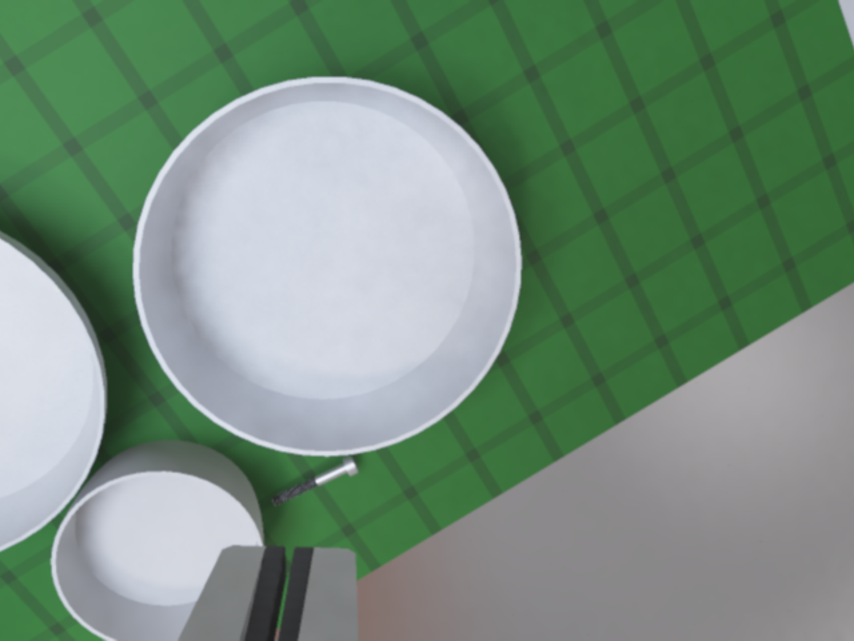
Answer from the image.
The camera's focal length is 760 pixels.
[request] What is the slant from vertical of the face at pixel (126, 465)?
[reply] Approximately 2°.
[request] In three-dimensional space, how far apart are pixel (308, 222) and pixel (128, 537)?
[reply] Approximately 13.0cm.
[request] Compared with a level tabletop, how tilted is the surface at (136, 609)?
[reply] Approximately 84°.
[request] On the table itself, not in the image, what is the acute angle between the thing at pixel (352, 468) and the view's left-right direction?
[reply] Approximately 23°.
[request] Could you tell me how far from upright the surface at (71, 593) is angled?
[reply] Approximately 2°.
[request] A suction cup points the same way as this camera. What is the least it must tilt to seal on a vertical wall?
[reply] Approximately 70°.
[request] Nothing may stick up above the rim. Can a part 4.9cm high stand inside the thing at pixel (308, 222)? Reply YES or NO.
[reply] NO.
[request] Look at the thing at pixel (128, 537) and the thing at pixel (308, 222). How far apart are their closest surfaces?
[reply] Approximately 2.3cm.
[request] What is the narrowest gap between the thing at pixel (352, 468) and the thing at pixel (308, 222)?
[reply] Approximately 2.1cm.
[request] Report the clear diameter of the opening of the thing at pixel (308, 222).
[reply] Approximately 11.2cm.
